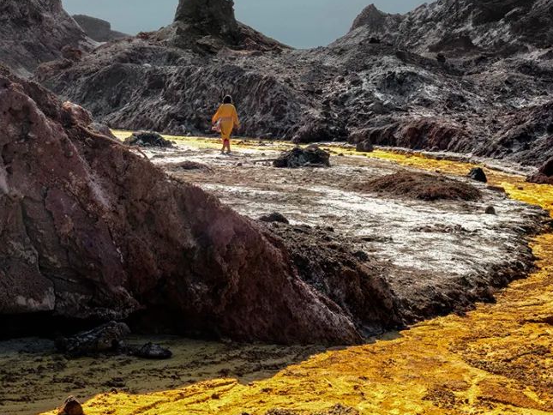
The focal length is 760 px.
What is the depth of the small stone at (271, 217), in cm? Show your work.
Opposite edges: (258, 218), (289, 221)
True size ≈ 31.9 cm
Apparent size = √((289 - 258)² + (221 - 218)²) = 31 px
Depth = focal length × true size / apparent size = 760 × 31.9 / 31 = 782.1 cm
